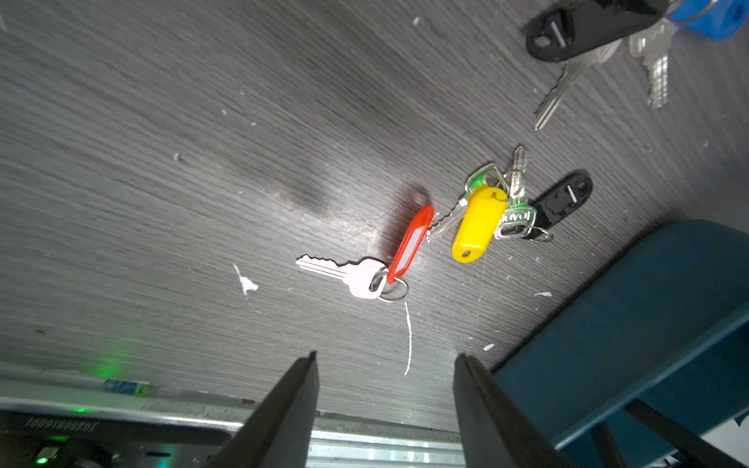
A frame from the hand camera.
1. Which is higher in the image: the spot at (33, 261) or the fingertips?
the spot at (33, 261)
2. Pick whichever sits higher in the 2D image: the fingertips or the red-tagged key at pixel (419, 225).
the red-tagged key at pixel (419, 225)
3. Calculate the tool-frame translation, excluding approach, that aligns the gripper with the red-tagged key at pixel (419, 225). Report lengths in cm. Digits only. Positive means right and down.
2.1, -2.6
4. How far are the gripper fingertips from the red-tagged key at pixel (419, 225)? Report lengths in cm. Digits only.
7.0
